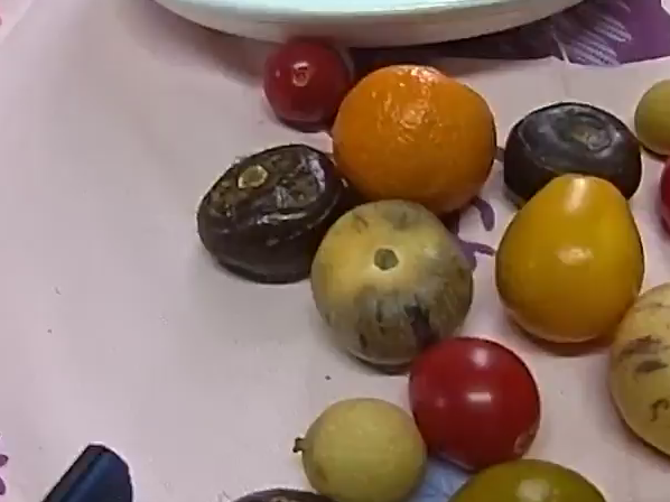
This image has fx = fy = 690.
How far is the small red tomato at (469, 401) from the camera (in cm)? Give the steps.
Physical size ≈ 2.8 cm
Opposite edges: (414, 418), (536, 383)
Size in the image = √((536 − 414)² + (418 − 383)²) = 127 px
Depth = focal length × physical size / size in the image = 690 × 2.8 / 127 = 15.2 cm
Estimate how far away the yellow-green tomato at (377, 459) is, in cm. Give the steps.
Physical size ≈ 2.6 cm
Opposite edges: (313, 423), (418, 483)
Size in the image = √((418 − 313)² + (483 − 423)²) = 121 px
Depth = focal length × physical size / size in the image = 690 × 2.6 / 121 = 14.8 cm
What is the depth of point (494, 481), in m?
0.127
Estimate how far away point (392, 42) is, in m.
0.230
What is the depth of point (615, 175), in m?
0.192
